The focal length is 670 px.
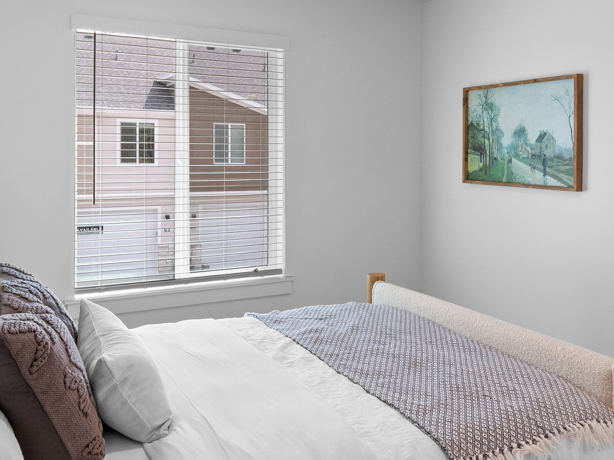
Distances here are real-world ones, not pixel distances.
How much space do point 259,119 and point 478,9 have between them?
1.53m

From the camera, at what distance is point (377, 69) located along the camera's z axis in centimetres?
444

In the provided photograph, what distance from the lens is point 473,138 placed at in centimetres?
413

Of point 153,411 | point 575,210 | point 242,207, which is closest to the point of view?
point 153,411

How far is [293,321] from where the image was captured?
2923mm

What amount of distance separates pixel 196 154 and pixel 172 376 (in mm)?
1983

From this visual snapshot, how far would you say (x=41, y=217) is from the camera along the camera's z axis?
356 cm

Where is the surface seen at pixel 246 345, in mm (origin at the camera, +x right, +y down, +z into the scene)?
(-222, 443, 2566)

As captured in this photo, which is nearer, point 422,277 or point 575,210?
point 575,210

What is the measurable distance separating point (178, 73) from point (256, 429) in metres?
2.61

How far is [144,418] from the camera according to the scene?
5.70 ft

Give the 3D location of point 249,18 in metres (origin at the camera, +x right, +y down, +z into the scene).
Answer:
(-0.33, -1.25, 3.99)

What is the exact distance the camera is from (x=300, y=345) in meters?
2.56

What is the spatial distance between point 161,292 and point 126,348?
6.48ft

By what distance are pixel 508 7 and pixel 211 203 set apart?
2114 mm

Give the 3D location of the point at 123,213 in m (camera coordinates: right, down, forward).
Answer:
(-1.00, -0.09, 3.80)

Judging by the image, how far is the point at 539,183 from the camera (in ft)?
12.0

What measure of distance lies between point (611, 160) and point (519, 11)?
3.64 feet

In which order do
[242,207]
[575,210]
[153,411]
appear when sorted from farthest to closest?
[242,207] > [575,210] > [153,411]

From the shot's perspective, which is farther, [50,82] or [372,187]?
[372,187]

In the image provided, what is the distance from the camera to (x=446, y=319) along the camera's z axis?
2726 millimetres

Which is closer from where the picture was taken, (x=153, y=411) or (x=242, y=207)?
(x=153, y=411)

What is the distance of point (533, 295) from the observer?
376cm
